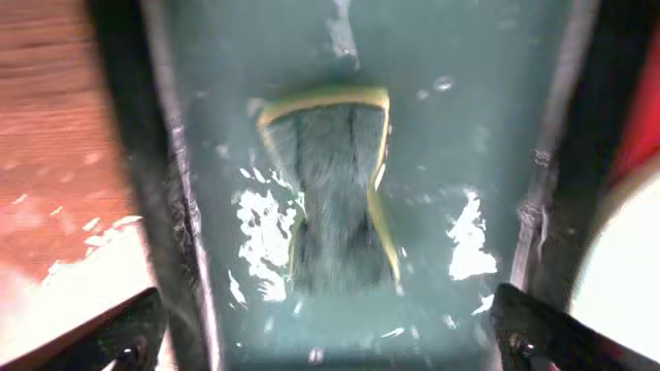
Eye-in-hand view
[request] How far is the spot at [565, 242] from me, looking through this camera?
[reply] approximately 15.7 cm
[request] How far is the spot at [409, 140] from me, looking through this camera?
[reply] approximately 15.6 cm
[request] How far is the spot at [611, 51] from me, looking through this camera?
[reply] approximately 12.9 cm
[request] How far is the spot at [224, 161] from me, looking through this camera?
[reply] approximately 16.4 cm
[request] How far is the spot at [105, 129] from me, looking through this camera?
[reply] approximately 16.6 cm
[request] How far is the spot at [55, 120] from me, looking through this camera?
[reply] approximately 16.5 cm
